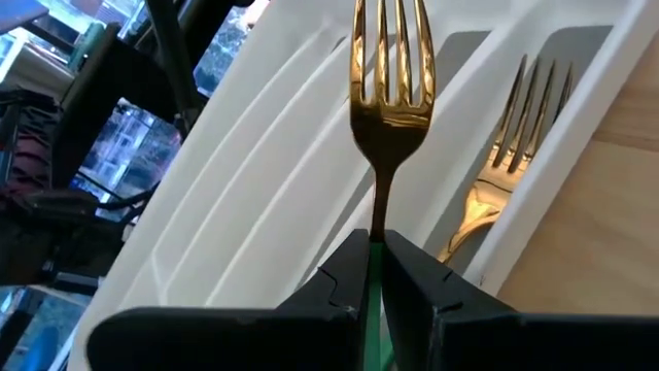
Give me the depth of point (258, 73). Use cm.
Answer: 30.5 cm
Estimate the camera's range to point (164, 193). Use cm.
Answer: 30.6 cm
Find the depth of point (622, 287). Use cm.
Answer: 10.4 cm
